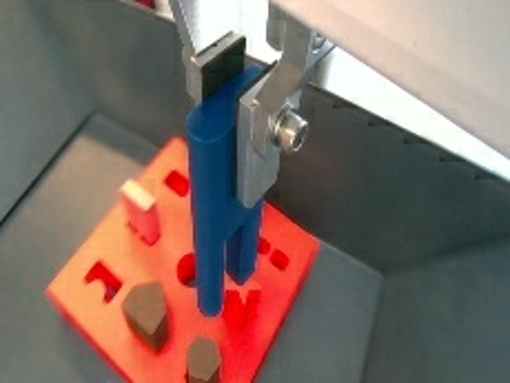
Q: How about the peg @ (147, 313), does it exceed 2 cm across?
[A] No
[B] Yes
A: B
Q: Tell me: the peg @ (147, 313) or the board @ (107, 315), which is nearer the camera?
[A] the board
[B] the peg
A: B
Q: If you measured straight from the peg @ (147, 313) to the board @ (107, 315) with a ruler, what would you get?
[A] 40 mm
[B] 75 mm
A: B
